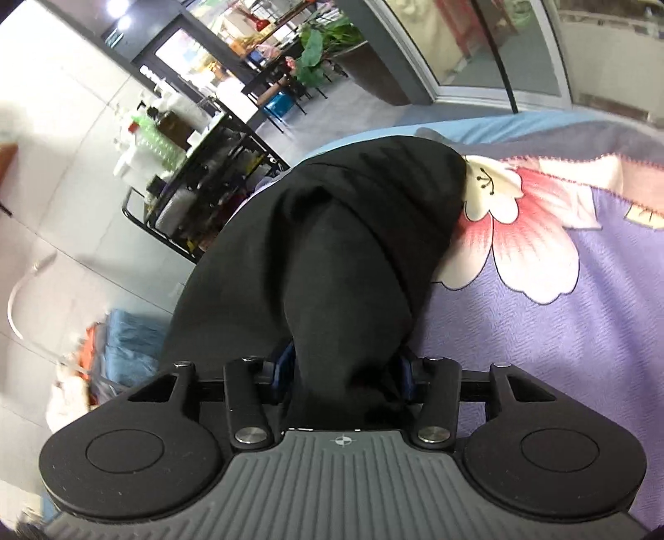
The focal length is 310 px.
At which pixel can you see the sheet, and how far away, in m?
(560, 332), 0.133 m

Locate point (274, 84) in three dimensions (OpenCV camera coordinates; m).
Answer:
(-0.796, -2.200, 3.149)

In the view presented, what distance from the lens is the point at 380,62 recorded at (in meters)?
1.662

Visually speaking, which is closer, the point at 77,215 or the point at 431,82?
the point at 77,215

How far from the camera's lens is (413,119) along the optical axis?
1.757m

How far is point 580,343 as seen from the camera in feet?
0.408

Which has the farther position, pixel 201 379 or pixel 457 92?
pixel 457 92

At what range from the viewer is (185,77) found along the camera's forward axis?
11.085ft

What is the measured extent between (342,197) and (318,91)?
378.1 centimetres

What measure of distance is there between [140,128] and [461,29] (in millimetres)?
1862

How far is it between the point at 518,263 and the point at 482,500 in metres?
0.156

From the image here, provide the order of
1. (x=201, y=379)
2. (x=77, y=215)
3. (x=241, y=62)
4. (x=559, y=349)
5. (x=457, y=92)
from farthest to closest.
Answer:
(x=241, y=62) > (x=457, y=92) > (x=77, y=215) > (x=559, y=349) > (x=201, y=379)

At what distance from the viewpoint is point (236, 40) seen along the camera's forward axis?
3.341 m

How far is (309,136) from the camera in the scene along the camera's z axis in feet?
8.799

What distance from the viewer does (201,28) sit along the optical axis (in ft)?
10.039

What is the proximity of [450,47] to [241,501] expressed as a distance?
6.971ft

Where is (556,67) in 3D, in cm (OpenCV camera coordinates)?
(92.1, -86.8, 86.9)

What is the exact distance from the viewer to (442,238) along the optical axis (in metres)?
0.181
